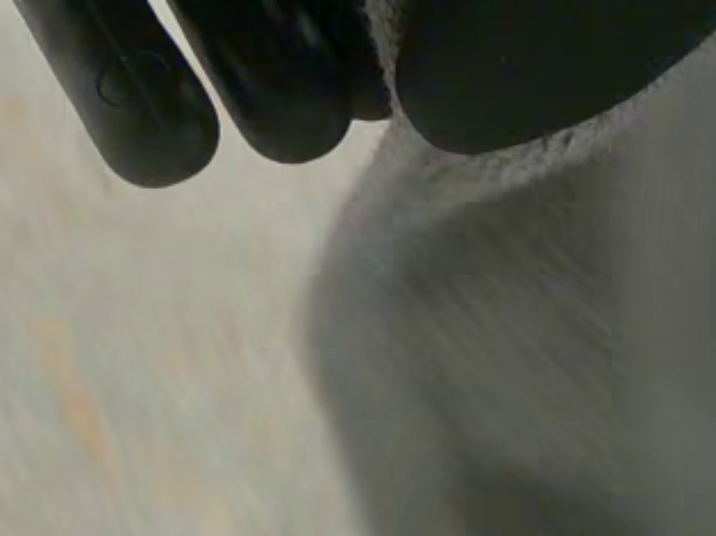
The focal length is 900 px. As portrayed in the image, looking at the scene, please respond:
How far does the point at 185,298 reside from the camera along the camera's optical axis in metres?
0.55

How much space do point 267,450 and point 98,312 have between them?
13.1cm

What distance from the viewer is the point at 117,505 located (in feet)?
1.73

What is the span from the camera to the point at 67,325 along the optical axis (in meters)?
0.55

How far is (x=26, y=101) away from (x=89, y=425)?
212mm

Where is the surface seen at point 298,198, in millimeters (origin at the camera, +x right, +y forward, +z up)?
(-36, 554, 44)

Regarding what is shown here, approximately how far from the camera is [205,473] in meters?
0.53

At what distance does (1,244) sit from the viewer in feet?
1.84

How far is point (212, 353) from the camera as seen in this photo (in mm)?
541

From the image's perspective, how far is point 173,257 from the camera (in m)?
0.55

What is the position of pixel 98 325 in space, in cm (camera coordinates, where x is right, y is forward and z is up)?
(-15.5, 54.8, -3.4)

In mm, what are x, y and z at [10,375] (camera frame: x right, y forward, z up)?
(-205, 545, -63)

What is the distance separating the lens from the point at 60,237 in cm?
56.0

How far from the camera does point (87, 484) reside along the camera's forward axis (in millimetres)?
529

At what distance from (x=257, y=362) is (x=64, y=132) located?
195 millimetres
